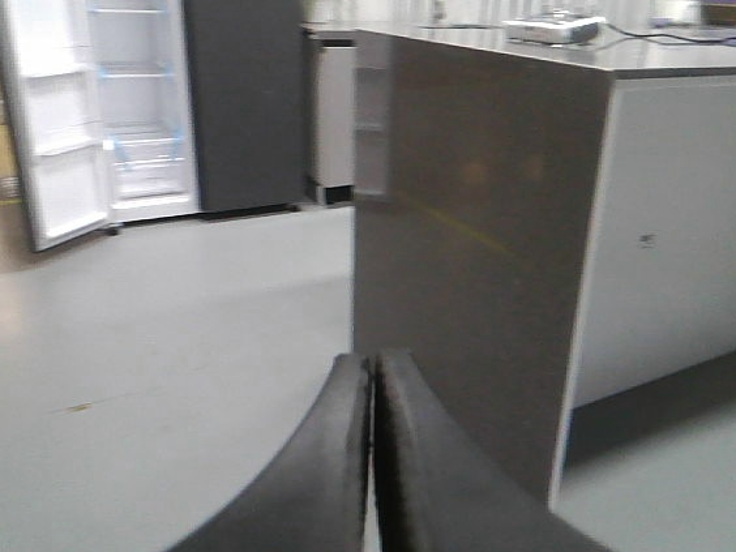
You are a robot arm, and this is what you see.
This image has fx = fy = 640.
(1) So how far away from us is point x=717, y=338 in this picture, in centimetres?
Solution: 193.6cm
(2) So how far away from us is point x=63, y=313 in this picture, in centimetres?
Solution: 207.7cm
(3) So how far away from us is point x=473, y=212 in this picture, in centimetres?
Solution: 126.0cm
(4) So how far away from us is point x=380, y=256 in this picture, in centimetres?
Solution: 162.3cm
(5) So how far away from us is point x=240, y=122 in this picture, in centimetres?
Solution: 277.1cm
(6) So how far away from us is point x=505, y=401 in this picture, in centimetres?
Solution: 129.3cm
